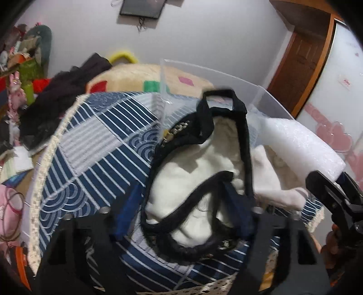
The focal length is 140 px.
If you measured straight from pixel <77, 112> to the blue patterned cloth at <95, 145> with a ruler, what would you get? ~0.081 meters
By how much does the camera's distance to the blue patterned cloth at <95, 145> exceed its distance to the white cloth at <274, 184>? ~0.034 meters
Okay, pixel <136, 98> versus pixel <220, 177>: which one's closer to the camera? pixel <220, 177>
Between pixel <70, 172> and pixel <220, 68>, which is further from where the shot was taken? pixel <220, 68>
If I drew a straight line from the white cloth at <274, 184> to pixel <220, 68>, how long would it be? ~1.771 meters
